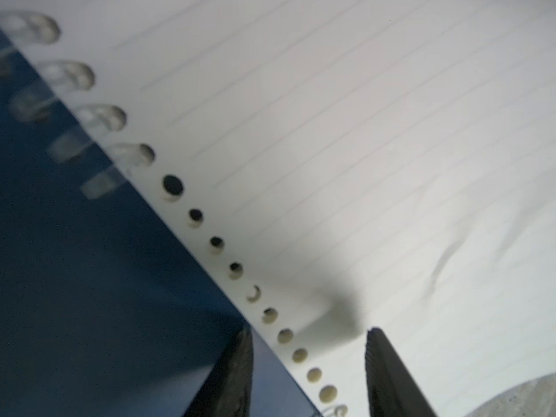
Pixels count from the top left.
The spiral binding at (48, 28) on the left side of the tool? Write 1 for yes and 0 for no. 1
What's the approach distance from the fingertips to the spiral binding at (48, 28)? 0.4 in
